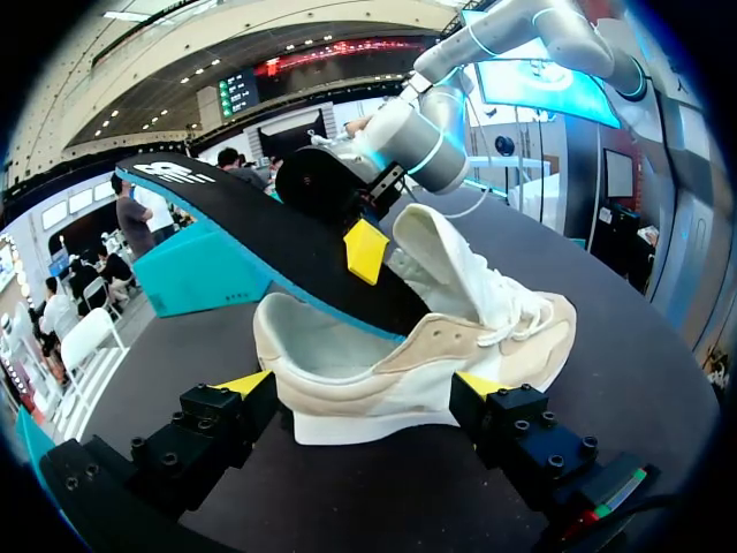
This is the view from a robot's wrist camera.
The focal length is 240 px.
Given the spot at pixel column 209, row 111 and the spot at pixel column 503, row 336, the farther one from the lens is the spot at pixel column 209, row 111.
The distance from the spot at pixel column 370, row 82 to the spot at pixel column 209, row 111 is 4906 millimeters.
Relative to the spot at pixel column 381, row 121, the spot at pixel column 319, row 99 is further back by 5164 millimeters.
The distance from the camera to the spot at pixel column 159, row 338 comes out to 339 millimeters.
